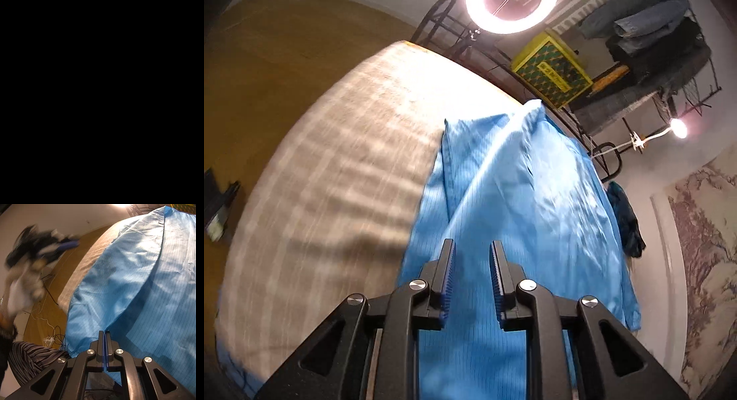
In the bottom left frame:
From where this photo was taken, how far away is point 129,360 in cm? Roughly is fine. 6 centimeters.
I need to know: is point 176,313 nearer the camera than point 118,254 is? Yes.
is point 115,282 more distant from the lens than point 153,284 Yes.
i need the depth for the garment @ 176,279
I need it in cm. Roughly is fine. 11 centimeters.
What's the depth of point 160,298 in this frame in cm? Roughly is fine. 12 centimeters.
